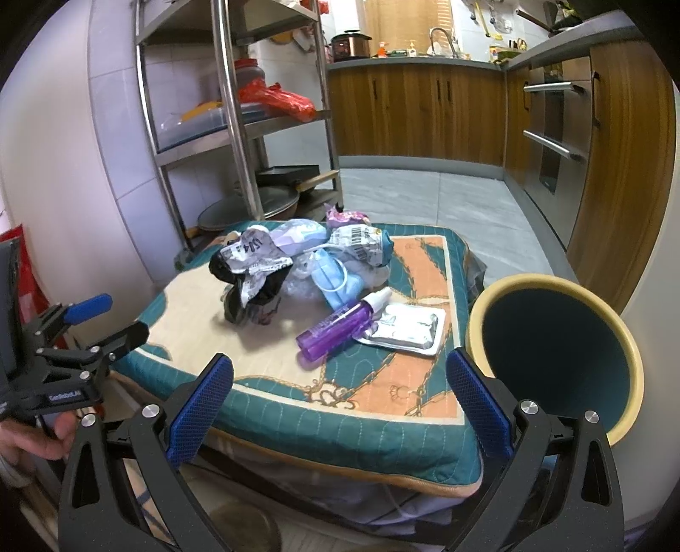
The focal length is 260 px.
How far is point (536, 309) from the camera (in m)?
0.302
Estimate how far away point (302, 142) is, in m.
1.365
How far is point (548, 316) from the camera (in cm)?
29.4
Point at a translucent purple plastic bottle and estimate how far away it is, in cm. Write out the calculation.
Position in the image: (350, 319)
Edge pixels: (339, 309), (355, 336)
Size in pixels = √((355 − 339)² + (336 − 309)²) = 31 px
Real size ≈ 3.6 cm
Depth = focal length × real size ÷ size in pixels = 260 × 3.6 ÷ 31 = 30.2 cm
